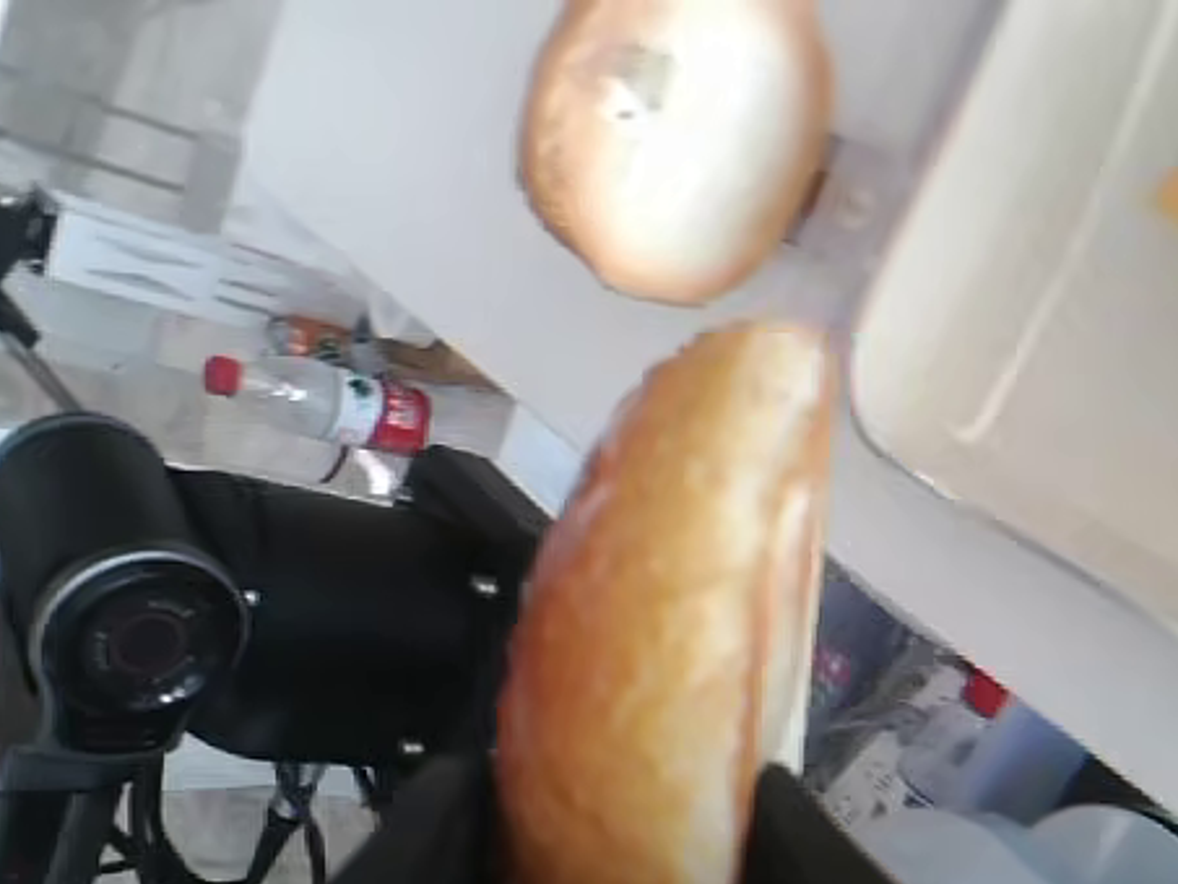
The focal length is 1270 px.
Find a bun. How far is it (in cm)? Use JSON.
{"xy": [656, 690], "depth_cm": 9.8}
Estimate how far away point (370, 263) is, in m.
0.60
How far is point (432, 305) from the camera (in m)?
0.56
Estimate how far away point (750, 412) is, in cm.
10.4
